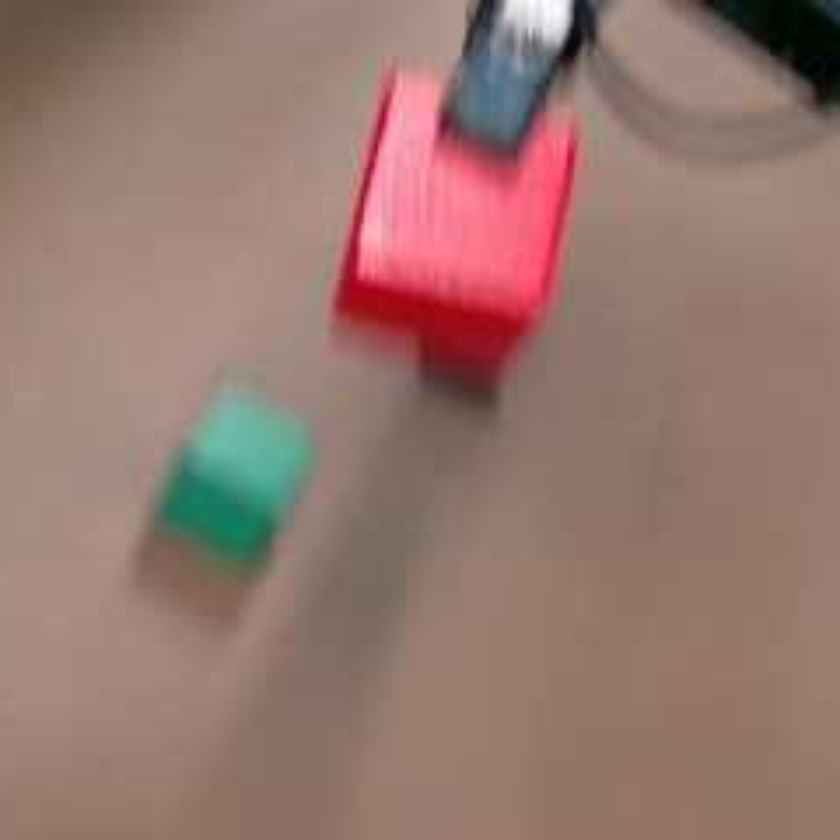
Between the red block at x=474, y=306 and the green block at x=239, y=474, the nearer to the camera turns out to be the red block.
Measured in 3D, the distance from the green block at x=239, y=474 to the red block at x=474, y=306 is 14.3 centimetres.
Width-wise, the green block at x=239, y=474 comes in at 5.5 centimetres.
